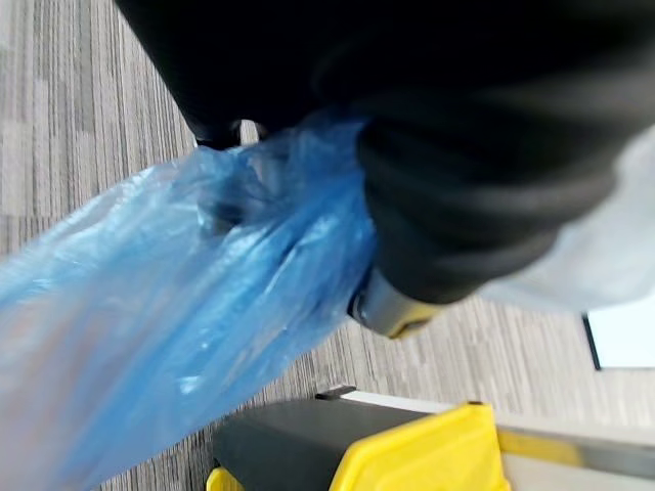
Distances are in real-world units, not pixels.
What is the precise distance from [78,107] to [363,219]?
697mm

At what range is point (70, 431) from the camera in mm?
101

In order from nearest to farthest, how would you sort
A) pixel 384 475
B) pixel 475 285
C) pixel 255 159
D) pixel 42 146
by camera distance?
1. pixel 475 285
2. pixel 255 159
3. pixel 384 475
4. pixel 42 146

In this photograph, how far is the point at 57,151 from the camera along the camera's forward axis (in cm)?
53.0

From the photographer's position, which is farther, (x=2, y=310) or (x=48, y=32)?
(x=48, y=32)

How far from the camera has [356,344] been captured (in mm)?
839

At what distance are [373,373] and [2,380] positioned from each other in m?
0.827

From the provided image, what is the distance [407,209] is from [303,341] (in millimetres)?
69

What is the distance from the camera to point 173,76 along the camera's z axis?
0.233 ft

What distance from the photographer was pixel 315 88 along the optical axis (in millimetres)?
65

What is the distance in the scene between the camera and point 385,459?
320mm

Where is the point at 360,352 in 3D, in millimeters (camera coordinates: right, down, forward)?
(68, 233, 841)

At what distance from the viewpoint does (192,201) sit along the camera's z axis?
0.099 m

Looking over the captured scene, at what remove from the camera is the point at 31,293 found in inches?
3.70

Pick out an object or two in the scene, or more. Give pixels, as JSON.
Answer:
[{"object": "blue bag", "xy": [194, 307]}]

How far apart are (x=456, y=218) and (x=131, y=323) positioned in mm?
95

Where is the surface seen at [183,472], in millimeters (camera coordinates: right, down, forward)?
(-266, 367, 567)

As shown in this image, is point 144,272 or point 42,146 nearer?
point 144,272
